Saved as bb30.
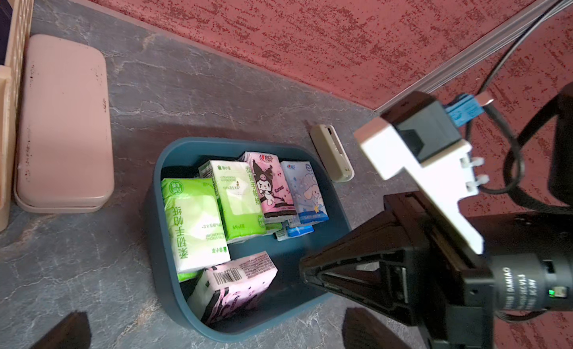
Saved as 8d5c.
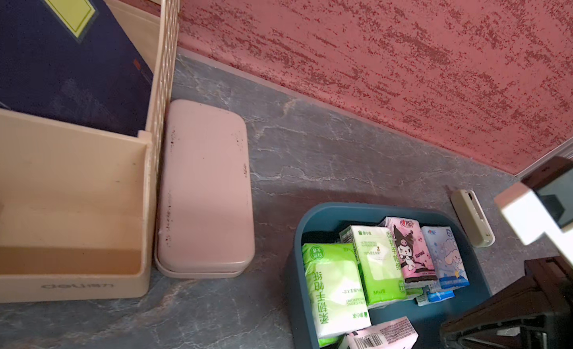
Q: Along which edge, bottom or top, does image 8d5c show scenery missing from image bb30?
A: Top.
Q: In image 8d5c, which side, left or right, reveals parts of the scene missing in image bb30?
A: Left.
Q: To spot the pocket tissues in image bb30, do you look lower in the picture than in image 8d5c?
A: No.
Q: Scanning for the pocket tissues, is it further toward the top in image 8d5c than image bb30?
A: No.
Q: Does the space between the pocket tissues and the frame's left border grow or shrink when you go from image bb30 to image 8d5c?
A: Grow.
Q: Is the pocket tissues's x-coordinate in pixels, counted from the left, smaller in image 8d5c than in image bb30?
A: No.
